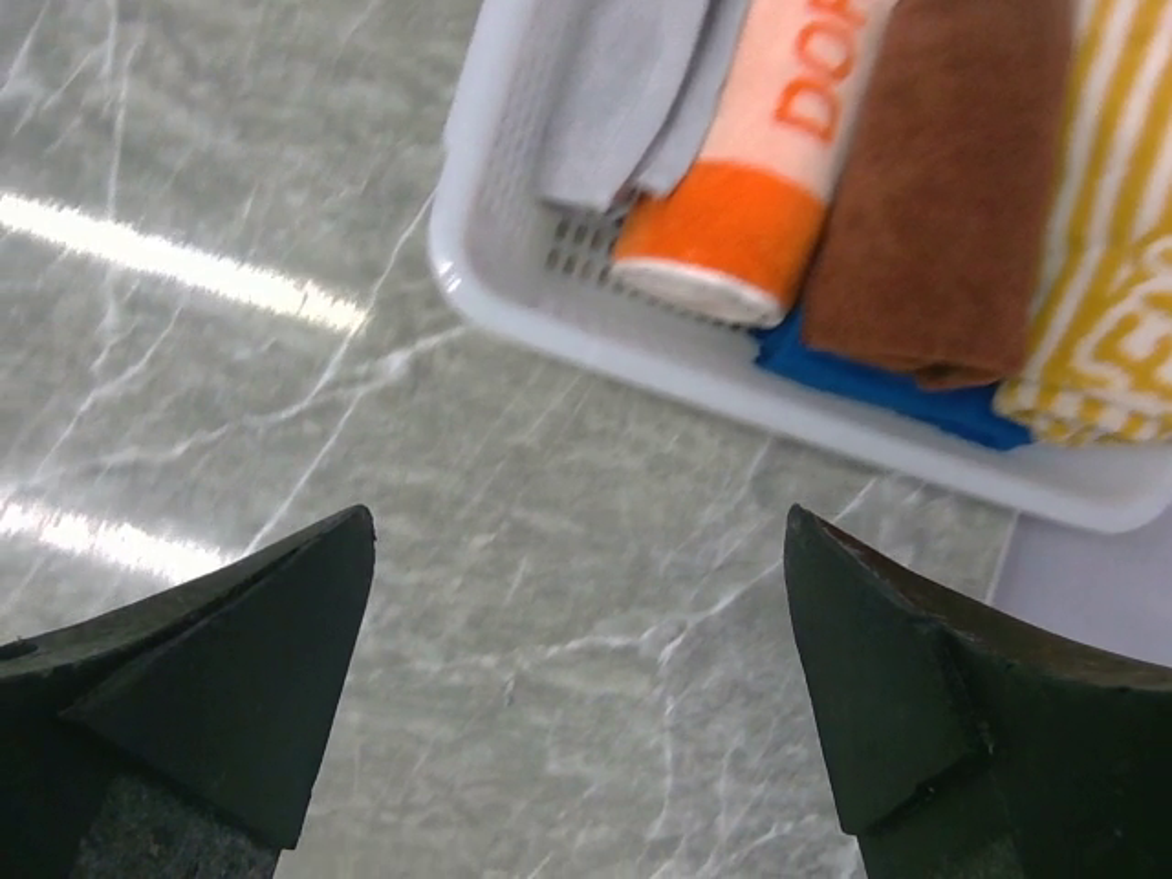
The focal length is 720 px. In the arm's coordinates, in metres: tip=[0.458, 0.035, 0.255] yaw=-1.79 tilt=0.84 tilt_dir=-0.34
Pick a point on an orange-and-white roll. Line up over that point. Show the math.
Orange-and-white roll: at (770, 184)
Where the gripper would land: (537, 452)
Offset right in the picture: about 0.095 m
Offset up in the picture: about 0.119 m
Picture right, in the arm's axes = (cos(yaw), sin(yaw)) = (cos(-1.79), sin(-1.79)) = (-0.217, -0.976)
Picture up, in the arm's axes = (-sin(yaw), cos(yaw)) = (0.976, -0.217)
Move = offset right * picture right + offset up * picture up = 0.095 * (-0.217, -0.976) + 0.119 * (0.976, -0.217) = (0.096, -0.119) m
Goal = tip + move = (0.458, 0.035) + (0.096, -0.119) = (0.554, -0.084) m
Distance to move = sqrt(0.096^2 + (-0.119)^2) = 0.153 m
Lined up before moving (within 0.02 m)? 0.153 >= 0.02, so no
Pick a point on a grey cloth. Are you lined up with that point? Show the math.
Grey cloth: at (614, 92)
Where the gripper would land: (537, 452)
Offset right in the picture: about 0.032 m
Offset up in the picture: about 0.162 m
Picture right, in the arm's axes = (cos(yaw), sin(yaw)) = (cos(-1.79), sin(-1.79)) = (-0.217, -0.976)
Picture up, in the arm's axes = (-sin(yaw), cos(yaw)) = (0.976, -0.217)
Move = offset right * picture right + offset up * picture up = 0.032 * (-0.217, -0.976) + 0.162 * (0.976, -0.217) = (0.151, -0.066) m
Goal = tip + move = (0.458, 0.035) + (0.151, -0.066) = (0.609, -0.031) m
Distance to move = sqrt(0.151^2 + (-0.066)^2) = 0.165 m
Lined up (within 0.02 m)? 0.165 >= 0.02, so no
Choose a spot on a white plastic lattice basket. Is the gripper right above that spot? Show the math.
White plastic lattice basket: at (605, 339)
Where the gripper would land: (537, 452)
Offset right in the picture: about 0.024 m
Offset up in the picture: about 0.050 m
Picture right, in the arm's axes = (cos(yaw), sin(yaw)) = (cos(-1.79), sin(-1.79)) = (-0.217, -0.976)
Picture up, in the arm's axes = (-sin(yaw), cos(yaw)) = (0.976, -0.217)
Move = offset right * picture right + offset up * picture up = 0.024 * (-0.217, -0.976) + 0.050 * (0.976, -0.217) = (0.044, -0.034) m
Goal = tip + move = (0.458, 0.035) + (0.044, -0.034) = (0.502, 0.001) m
Distance to move = sqrt(0.044^2 + (-0.034)^2) = 0.056 m
Lined up (within 0.02 m)? 0.056 >= 0.02, so no
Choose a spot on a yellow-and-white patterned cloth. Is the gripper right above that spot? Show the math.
Yellow-and-white patterned cloth: at (1108, 220)
Where the gripper would land: (537, 452)
Offset right in the picture: about 0.221 m
Offset up in the picture: about 0.097 m
Picture right, in the arm's axes = (cos(yaw), sin(yaw)) = (cos(-1.79), sin(-1.79)) = (-0.217, -0.976)
Picture up, in the arm's axes = (-sin(yaw), cos(yaw)) = (0.976, -0.217)
Move = offset right * picture right + offset up * picture up = 0.221 * (-0.217, -0.976) + 0.097 * (0.976, -0.217) = (0.047, -0.237) m
Goal = tip + move = (0.458, 0.035) + (0.047, -0.237) = (0.505, -0.202) m
Distance to move = sqrt(0.047^2 + (-0.237)^2) = 0.242 m
Lined up (within 0.02 m)? 0.242 >= 0.02, so no
